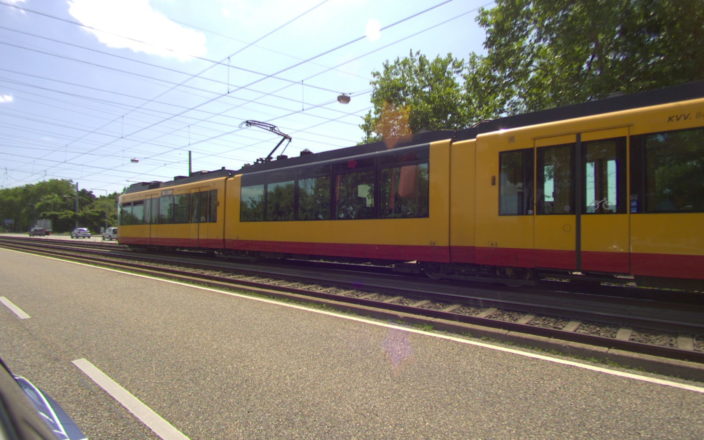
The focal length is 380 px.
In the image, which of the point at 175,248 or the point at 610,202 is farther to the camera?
the point at 175,248

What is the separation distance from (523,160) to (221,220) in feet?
37.5

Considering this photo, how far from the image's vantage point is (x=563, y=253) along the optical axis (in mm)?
7167

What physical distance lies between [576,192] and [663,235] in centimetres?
145

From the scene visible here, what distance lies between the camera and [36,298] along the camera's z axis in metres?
7.84

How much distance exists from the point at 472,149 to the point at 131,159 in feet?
125

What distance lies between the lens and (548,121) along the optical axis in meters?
7.69

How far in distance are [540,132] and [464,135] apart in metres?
1.65

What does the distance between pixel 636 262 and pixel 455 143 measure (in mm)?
4047

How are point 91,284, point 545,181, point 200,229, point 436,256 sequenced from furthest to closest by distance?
point 200,229
point 91,284
point 436,256
point 545,181

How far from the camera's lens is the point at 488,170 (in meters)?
9.79

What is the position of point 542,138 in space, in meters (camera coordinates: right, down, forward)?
(3.75, -1.55, 7.49)

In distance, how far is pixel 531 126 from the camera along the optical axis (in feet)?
25.7

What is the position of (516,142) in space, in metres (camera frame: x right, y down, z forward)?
(3.40, -1.57, 7.89)

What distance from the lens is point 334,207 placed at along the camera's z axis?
1118 centimetres

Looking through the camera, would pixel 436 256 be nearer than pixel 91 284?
Yes

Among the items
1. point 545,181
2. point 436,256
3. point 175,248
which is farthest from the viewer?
point 175,248

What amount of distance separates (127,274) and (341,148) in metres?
7.53

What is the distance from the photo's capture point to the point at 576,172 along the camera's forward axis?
7125mm

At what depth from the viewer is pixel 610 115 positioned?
6.77 metres

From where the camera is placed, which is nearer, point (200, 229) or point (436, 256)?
point (436, 256)

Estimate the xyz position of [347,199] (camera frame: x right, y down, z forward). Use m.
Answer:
(-0.18, -0.74, 14.38)

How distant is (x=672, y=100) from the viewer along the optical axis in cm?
640
